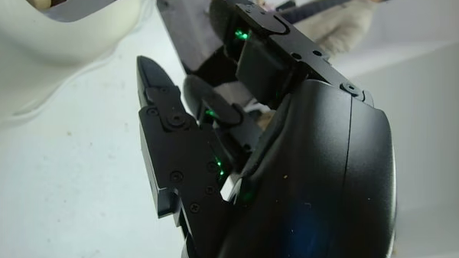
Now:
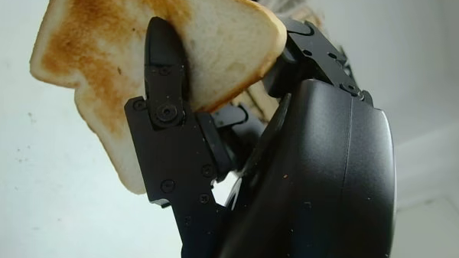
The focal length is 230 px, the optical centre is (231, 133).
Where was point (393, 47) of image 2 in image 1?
[429, 152]
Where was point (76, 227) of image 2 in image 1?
[128, 226]
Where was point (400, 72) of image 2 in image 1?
[434, 178]
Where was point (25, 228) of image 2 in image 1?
[96, 211]
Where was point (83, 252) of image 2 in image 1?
[126, 250]
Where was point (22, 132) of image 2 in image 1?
[117, 135]
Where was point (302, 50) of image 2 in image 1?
on the gripper
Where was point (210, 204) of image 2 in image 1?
on the gripper
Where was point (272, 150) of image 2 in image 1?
on the gripper
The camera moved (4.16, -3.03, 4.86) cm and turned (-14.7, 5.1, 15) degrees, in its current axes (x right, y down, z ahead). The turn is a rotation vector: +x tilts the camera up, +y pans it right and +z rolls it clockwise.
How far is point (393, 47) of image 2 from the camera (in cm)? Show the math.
Match in image 1: (429, 152)
Lens distortion: small
Without the rotation = (429, 152) rotated by (14.7, -5.1, -15) degrees = (393, 46)
Shift in y = 46 - 47 = -1 px, too small to triangulate
Depth by eye ≈ 258.9 cm
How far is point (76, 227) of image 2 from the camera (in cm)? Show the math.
Match in image 1: (128, 226)
Lens distortion: small
Without the rotation = (128, 226) rotated by (14.7, -5.1, -15) degrees = (132, 190)
Shift in x = 132 - 76 = 56 px
Pixels from centre = 132 - 231 = -99 px
Depth = (focal length × move right - pixels from centre × move ahead) / shift = (230 × 4.16 - (-99) × 4.86) / 56 = (956.8 - (-481.14)) / 56 = 1437.94 / 56 = 25.7 cm
